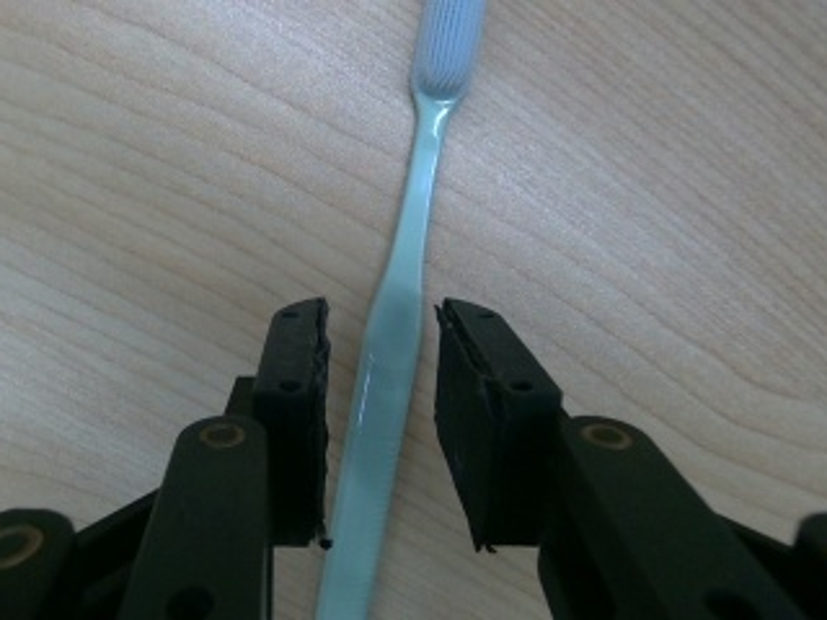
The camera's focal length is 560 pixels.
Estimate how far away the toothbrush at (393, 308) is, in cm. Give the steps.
Real span ≈ 1.1 cm
Edge pixels: (373, 304), (421, 314)
Span in pixels = sqrt((421 - 373)^2 + (314 - 304)^2) = 49 px
Depth = focal length * real span / span in pixels = 560 * 1.1 / 49 = 12.6 cm
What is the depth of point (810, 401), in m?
0.131
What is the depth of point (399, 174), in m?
0.125
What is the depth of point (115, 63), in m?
0.123
